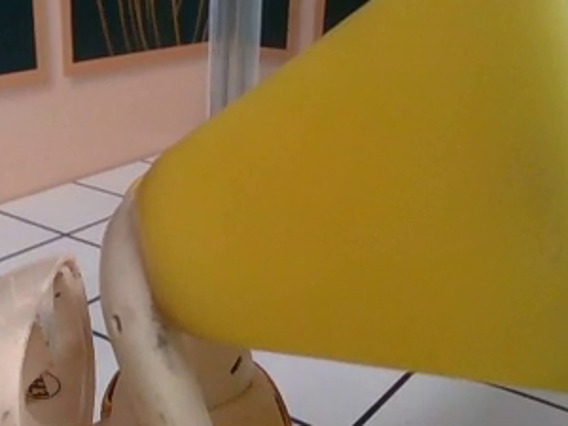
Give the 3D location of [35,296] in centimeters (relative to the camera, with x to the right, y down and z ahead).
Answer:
(-2.6, 0.9, 7.6)

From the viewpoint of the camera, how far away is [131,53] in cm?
75.5

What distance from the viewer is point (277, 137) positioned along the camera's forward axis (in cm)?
5.7

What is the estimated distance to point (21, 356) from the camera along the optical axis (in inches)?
2.53

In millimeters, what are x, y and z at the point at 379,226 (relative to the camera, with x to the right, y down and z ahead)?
(7, 1, 54)

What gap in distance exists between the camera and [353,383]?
41.4 cm

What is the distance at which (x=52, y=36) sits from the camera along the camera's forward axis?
662 millimetres

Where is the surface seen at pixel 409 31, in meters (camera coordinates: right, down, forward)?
(0.008, -0.012, 0.052)

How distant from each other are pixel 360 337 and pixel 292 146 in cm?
1.5

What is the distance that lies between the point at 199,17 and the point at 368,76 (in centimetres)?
81.5

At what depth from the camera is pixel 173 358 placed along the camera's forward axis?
66 mm

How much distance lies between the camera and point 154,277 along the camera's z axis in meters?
0.064

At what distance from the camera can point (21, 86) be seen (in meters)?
0.642

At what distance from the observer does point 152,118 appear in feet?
2.637
